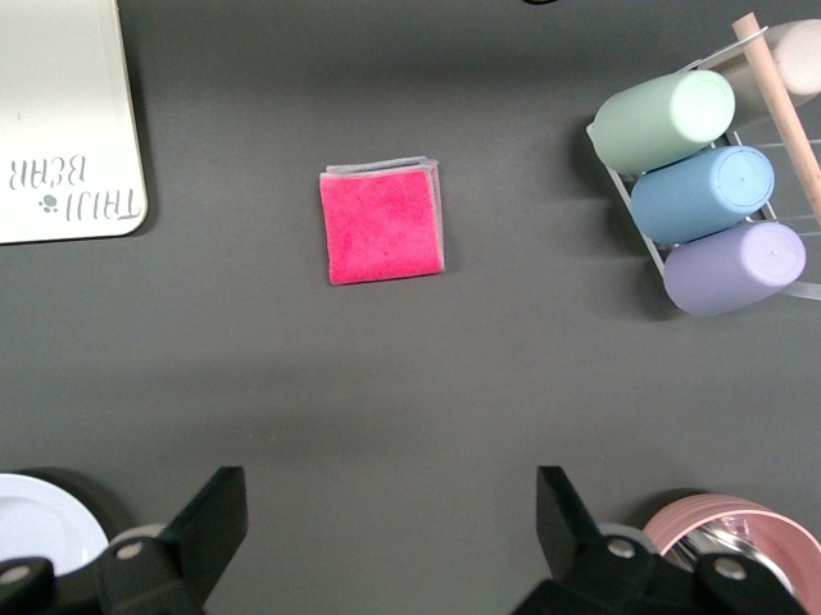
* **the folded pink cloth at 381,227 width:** 12cm
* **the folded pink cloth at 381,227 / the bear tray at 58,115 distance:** 35cm
